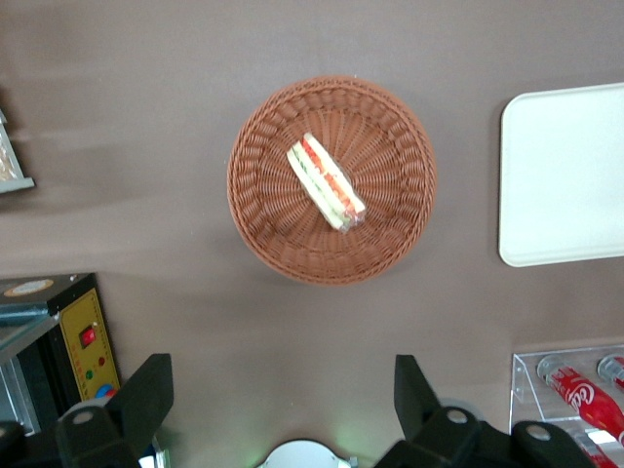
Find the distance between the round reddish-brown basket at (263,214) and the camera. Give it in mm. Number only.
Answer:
581
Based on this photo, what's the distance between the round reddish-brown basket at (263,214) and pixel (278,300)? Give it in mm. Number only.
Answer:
151
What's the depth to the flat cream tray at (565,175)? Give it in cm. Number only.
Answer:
58.0
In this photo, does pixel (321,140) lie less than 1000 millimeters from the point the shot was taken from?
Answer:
Yes
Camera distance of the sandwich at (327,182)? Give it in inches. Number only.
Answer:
19.3
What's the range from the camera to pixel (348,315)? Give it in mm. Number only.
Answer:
641
